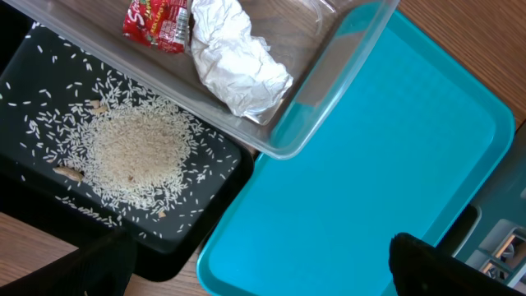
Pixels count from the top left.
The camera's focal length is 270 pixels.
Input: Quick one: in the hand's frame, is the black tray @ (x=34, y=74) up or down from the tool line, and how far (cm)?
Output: The up/down move of the end effector in its own frame that lines it up with the black tray @ (x=34, y=74) is 2.3 cm up.
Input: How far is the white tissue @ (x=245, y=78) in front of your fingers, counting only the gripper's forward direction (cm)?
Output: About 19.1 cm along the axis.
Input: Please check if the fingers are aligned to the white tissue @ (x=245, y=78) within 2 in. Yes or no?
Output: Yes.
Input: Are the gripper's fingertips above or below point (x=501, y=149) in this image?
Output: In the image, the gripper's fingertips are below point (x=501, y=149).
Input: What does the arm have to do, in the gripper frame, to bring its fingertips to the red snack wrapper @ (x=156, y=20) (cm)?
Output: It's 10.5 cm to the left, 7.1 cm up and 21.5 cm forward.
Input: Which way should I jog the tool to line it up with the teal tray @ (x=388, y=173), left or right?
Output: For the teal tray @ (x=388, y=173), it's right.
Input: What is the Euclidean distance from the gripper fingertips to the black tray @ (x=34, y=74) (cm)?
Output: 30.4 cm.
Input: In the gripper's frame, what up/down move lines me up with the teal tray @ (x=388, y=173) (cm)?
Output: The TCP, moving up or down in the gripper's own frame to center on the teal tray @ (x=388, y=173), needs to go 11.8 cm down.
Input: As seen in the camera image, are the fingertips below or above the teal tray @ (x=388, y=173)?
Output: In the camera image, the fingertips are below the teal tray @ (x=388, y=173).
